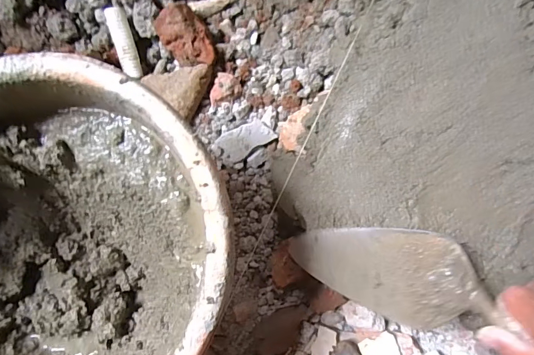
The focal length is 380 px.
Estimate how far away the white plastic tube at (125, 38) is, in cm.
39.3
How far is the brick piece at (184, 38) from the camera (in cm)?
39.0
